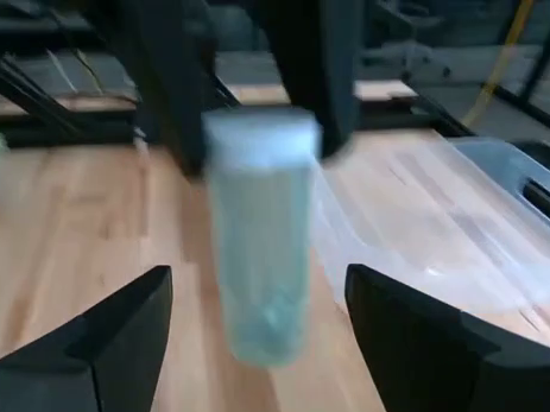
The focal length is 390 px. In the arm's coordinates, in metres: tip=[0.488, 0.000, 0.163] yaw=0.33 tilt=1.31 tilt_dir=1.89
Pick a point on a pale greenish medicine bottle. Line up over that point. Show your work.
Pale greenish medicine bottle: at (263, 238)
Spot straight below the gripper: (267, 278)
Error right in the image ≈ -0.004 m
Error up in the image ≈ -0.008 m (as if seen from straight overhead; perspective puts the point's pixel above the landing spot)
Image right, in the arm's axes = (cos(yaw), sin(yaw)) = (cos(0.33), sin(0.33)) = (0.946, 0.324)
Image up, in the arm's axes = (-sin(yaw), cos(yaw)) = (-0.324, 0.946)
Move = error right × image right + error up × image up = -0.004 × (0.946, 0.324) + (-0.008) × (-0.324, 0.946) = (-0.001, -0.009) m
Goal = tip + move = (0.488, 0.000) + (-0.001, -0.009) = (0.487, -0.009) m
Distance to move = √((-0.001)² + (-0.009)²) = 0.009 m
Lined up before moving (within 0.02 m)? 0.009 < 0.02, so yes
